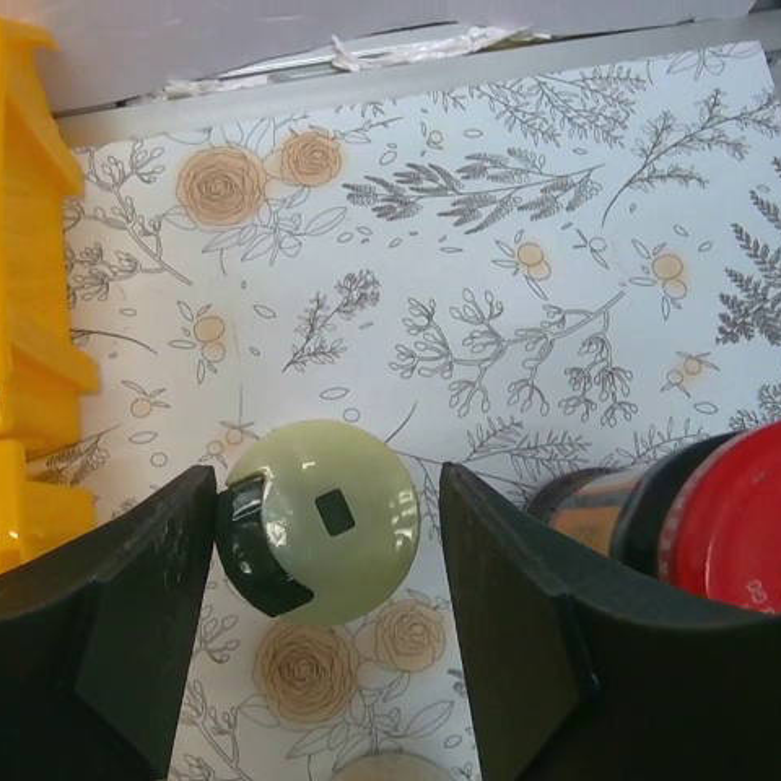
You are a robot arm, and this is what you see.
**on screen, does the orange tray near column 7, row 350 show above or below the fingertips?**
above

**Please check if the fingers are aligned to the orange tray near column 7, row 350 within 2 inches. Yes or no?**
no

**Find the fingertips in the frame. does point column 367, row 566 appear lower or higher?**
lower

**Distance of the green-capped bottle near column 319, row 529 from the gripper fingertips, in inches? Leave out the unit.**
0.5

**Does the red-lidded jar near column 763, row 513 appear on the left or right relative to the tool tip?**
right

